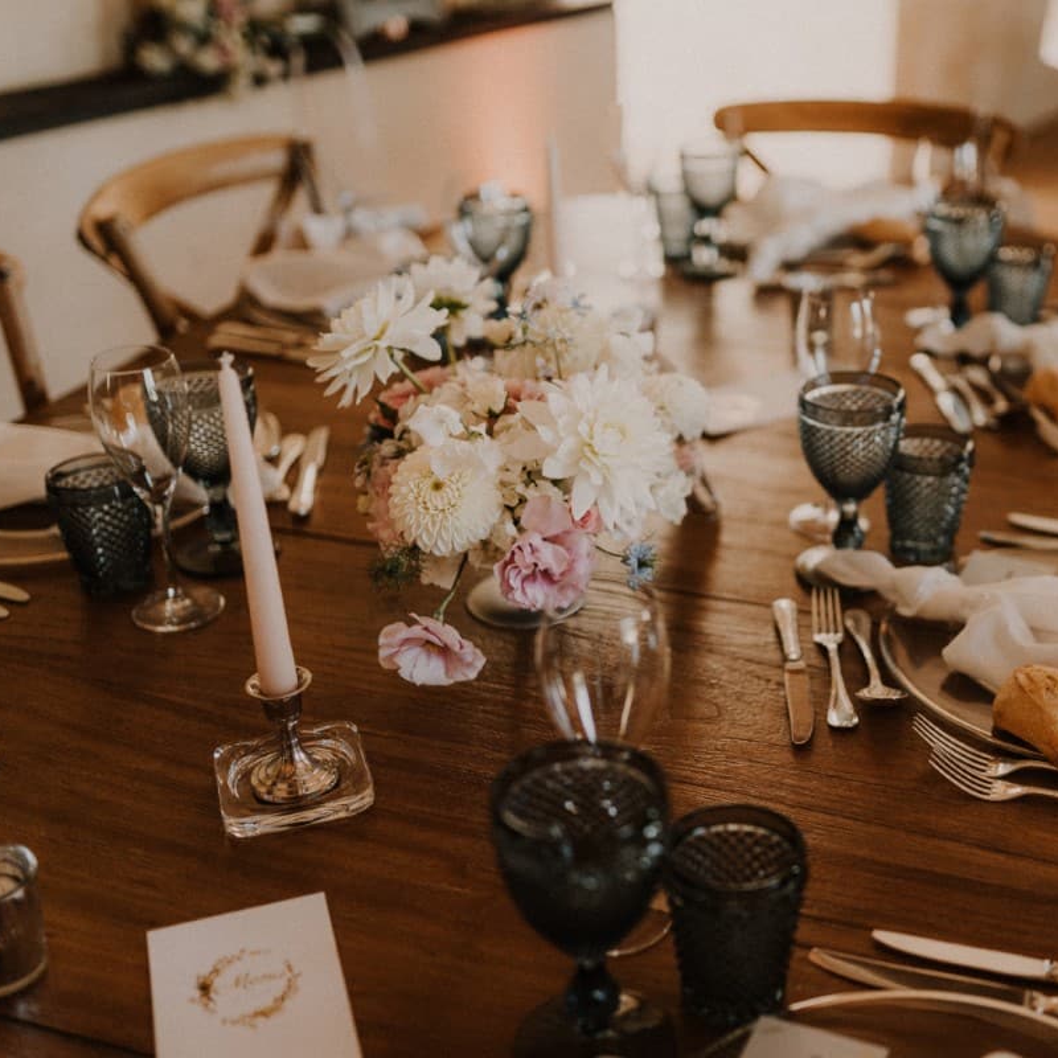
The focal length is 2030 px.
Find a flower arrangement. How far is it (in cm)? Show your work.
Pixel: (504, 445)
Opposite edges: (441, 261), (558, 606)
Size in the image = √((558 - 441)² + (606 - 261)²) = 364 px
Physical size ≈ 25.2 cm
Depth = focal length · physical size / size in the image = 2030 · 25.2 / 364 = 140.5 cm
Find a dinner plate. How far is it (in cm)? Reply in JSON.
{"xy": [974, 705], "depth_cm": 141.3}
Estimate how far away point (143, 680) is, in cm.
145.4
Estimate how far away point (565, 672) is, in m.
1.16
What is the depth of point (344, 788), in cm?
133.1
